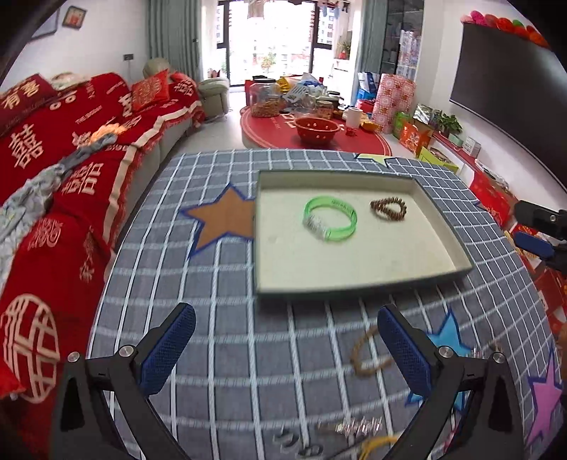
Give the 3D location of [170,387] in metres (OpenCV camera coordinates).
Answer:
(-0.109, 0.138, 0.151)

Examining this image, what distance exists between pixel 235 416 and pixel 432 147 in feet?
8.287

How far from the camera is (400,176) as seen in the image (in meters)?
0.351

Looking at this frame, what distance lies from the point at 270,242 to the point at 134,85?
2322 mm

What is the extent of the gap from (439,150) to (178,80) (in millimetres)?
2892

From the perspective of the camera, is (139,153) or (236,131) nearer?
(139,153)

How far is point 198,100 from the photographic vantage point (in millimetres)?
1688

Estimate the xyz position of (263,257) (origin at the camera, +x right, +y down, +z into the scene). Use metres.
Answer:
(-0.027, 0.018, 0.259)

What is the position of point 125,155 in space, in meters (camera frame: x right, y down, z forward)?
(-0.769, -0.418, 0.776)

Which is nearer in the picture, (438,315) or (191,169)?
(438,315)

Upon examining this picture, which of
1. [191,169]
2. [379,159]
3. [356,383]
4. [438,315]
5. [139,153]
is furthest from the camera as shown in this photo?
[139,153]

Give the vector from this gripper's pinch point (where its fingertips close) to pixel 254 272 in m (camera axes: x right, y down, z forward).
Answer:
(-0.029, -0.006, 0.076)

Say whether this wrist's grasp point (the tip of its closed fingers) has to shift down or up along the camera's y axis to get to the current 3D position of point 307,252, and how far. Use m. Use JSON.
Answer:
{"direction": "up", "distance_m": 0.022}

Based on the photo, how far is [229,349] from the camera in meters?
0.184

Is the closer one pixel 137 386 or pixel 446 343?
pixel 137 386

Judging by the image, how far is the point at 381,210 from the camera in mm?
319

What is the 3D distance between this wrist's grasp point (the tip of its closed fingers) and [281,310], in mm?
92

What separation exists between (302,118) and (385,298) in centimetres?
80.6

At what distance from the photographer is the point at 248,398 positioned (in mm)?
154

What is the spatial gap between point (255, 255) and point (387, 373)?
7.11 inches

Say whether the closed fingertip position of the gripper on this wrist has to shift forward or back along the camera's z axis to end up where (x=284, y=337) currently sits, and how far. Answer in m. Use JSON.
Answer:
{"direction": "forward", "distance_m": 0.066}

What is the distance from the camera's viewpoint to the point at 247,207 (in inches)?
12.58

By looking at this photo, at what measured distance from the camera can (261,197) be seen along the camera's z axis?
0.334 m

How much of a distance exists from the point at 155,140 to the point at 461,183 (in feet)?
4.766

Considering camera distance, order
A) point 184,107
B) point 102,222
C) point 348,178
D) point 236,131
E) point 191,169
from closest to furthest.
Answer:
point 348,178 → point 191,169 → point 102,222 → point 184,107 → point 236,131

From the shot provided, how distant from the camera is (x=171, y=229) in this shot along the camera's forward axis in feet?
0.937

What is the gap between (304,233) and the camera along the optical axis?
0.941 ft
